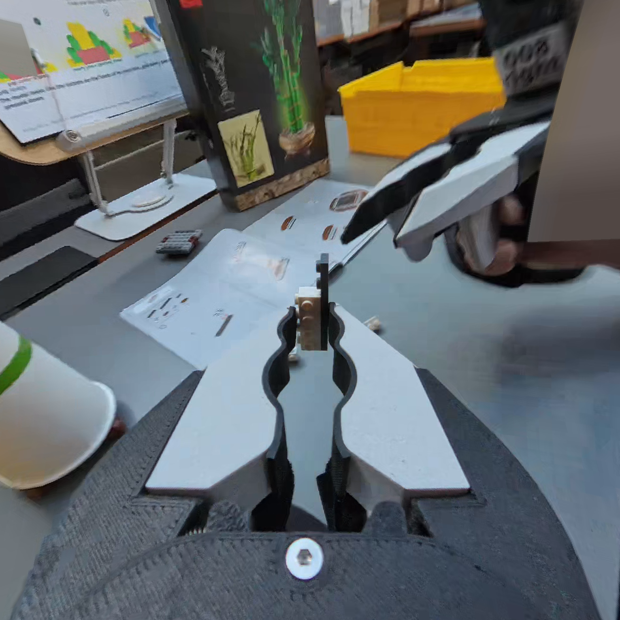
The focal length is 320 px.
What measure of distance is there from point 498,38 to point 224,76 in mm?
337

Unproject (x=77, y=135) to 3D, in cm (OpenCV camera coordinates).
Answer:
(-27.8, -20.5, 40.9)

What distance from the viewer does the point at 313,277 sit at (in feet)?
1.152

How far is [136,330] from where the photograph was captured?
1.120 ft

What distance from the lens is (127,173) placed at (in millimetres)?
3337

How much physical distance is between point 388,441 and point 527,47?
247 millimetres

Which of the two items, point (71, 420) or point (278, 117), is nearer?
point (71, 420)

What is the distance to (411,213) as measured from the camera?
146 mm

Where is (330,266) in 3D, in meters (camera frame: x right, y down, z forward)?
(0.024, -0.045, 0.359)

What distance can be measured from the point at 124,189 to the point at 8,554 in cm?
338.6

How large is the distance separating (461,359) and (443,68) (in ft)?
2.120

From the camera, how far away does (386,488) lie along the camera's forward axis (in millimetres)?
62

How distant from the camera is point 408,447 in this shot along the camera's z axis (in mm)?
69

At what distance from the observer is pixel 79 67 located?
0.425m

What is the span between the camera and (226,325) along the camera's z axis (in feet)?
1.066

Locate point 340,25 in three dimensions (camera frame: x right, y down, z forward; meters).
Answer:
(0.258, -2.297, 2.835)

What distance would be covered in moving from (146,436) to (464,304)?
29.4 centimetres

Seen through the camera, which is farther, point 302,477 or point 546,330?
point 546,330

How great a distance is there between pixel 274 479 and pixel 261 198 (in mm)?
508

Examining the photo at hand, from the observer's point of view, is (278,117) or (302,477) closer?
(302,477)

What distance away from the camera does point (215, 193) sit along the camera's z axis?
0.603 metres

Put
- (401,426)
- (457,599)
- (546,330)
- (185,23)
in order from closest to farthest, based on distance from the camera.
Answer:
(457,599) < (401,426) < (546,330) < (185,23)

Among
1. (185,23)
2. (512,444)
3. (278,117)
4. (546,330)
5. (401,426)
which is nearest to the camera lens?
(401,426)
